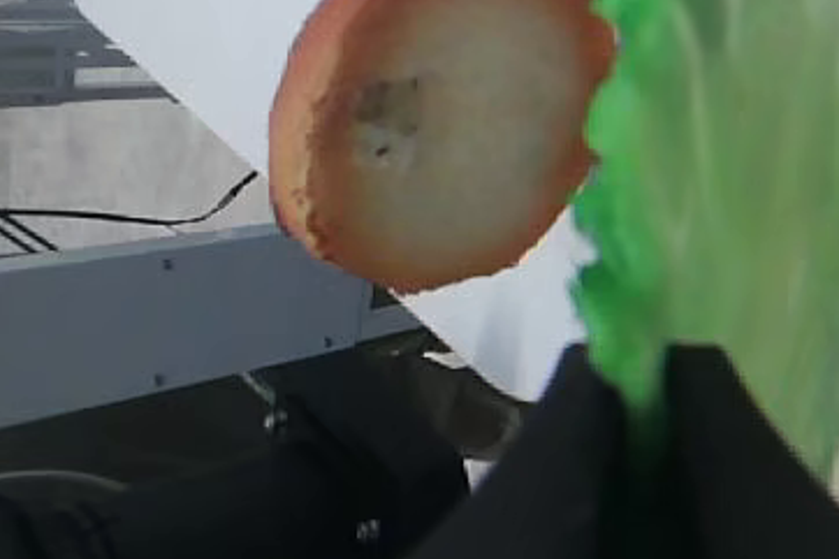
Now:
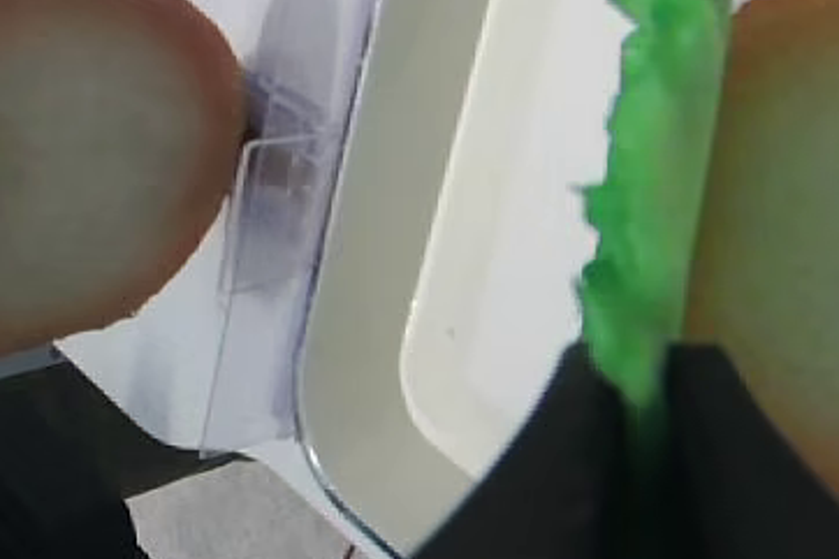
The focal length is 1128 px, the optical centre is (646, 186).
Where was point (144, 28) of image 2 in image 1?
out of view
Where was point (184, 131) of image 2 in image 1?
[567, 94]
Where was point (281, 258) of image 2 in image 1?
hidden
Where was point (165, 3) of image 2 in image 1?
out of view
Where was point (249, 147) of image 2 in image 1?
hidden
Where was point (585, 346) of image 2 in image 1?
on the gripper
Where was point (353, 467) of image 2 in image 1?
hidden
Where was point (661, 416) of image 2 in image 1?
on the gripper
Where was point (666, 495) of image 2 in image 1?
on the gripper
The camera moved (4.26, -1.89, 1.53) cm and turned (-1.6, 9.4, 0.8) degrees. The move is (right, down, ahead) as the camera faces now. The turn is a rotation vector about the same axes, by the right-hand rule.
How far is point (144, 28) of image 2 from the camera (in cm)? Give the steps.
Same point in image 1: out of view, so can't triangulate
Estimated depth ≈ 26.0 cm
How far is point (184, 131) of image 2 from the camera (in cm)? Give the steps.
Same point in image 1: (567, 94)
Lens distortion: small
Corrected for the turn = (567, 94) rotated by (1.6, -9.4, -0.8) degrees = (375, 62)
Shift in x = 375 - 184 = 191 px
Pixels from centre = 375 - 646 = -271 px
Depth = (focal length × move right - pixels from centre × move ahead) / shift = (1128 × 4.26 - (-271) × 1.53) / 191 = (4805.28 - (-414.63)) / 191 = 5219.91 / 191 = 27.3 cm
